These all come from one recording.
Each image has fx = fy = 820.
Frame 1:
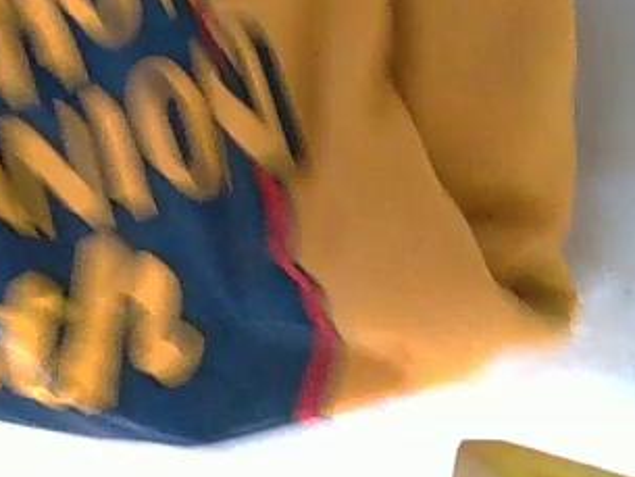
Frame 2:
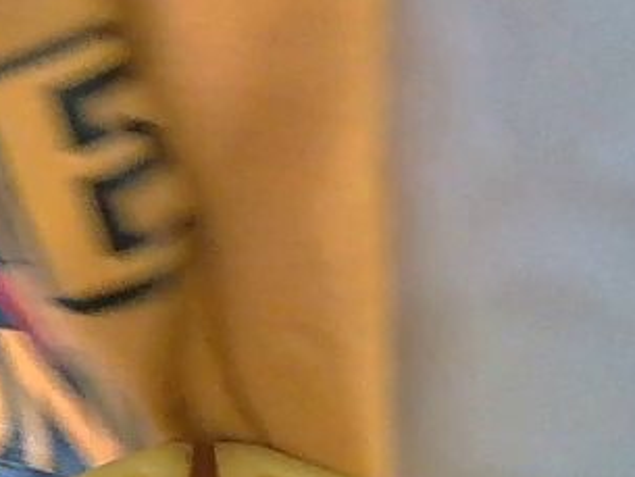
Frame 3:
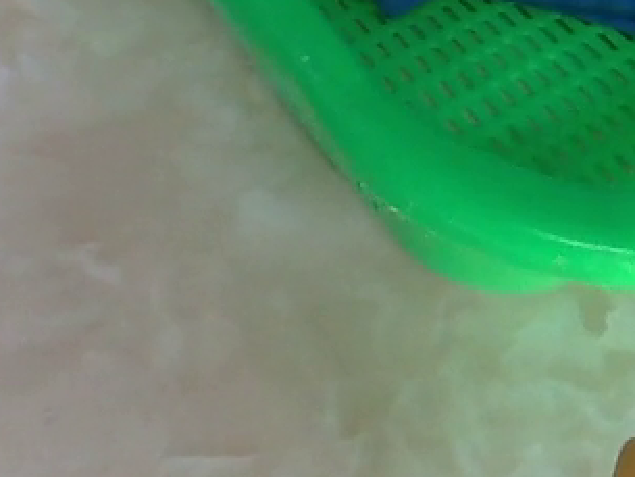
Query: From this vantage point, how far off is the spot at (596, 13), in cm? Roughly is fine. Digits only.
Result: 26
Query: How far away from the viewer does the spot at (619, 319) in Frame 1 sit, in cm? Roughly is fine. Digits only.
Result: 14
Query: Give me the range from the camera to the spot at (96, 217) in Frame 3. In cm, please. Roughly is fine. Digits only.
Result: 23
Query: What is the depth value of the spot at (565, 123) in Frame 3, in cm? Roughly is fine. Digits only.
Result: 25
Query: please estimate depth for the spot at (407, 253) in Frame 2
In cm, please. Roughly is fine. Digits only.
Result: 8
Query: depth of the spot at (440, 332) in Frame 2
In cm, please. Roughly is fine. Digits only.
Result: 8
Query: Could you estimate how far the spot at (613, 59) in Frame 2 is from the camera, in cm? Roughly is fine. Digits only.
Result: 7
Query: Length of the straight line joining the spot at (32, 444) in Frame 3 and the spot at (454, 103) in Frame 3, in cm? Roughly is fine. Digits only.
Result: 15
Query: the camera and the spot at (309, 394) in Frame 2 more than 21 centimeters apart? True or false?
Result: false
